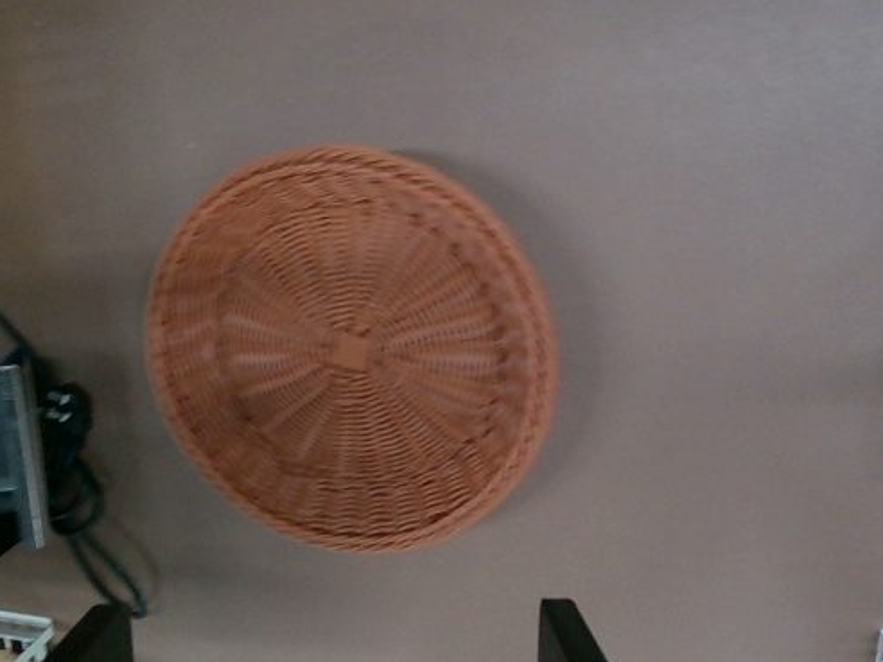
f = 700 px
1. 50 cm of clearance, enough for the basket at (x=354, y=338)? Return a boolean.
true
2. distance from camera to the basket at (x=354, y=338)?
523 mm
